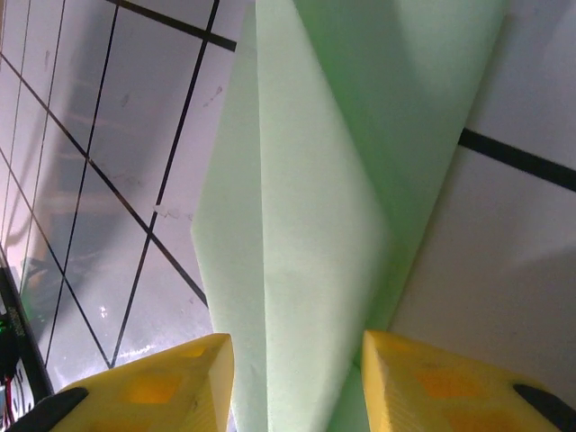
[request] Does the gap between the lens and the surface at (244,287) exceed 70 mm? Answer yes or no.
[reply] Yes
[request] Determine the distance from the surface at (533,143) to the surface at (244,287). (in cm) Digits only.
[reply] 10.3
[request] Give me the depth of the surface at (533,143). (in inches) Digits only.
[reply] 3.0
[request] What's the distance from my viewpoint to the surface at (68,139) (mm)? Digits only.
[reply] 267
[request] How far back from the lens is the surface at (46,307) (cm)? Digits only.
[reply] 30.8
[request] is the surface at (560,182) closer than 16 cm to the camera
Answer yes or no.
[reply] Yes
